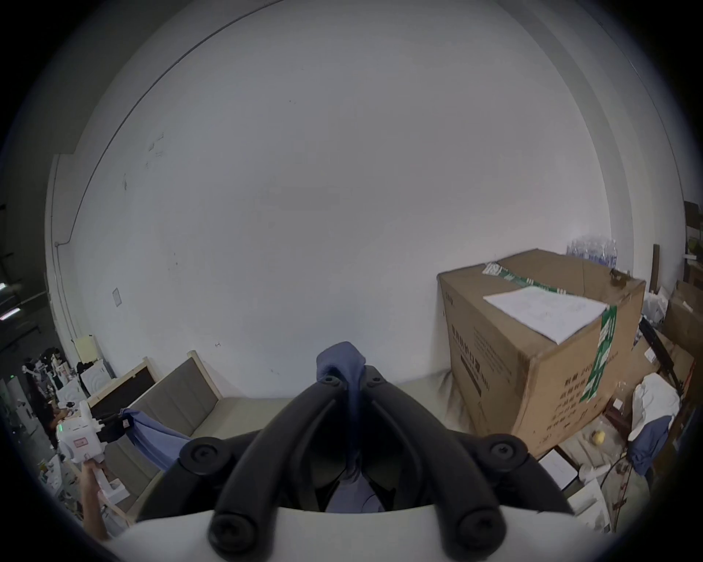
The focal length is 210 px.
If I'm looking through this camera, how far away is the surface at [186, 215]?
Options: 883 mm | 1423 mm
883 mm
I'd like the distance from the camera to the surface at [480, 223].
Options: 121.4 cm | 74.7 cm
74.7 cm
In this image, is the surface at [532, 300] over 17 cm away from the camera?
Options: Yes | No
Yes
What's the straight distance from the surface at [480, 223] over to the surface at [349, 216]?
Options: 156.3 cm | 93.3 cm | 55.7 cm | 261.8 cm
55.7 cm
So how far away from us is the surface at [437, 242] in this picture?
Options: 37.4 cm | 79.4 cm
79.4 cm
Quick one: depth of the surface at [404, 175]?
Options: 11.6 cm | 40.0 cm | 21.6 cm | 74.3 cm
74.3 cm
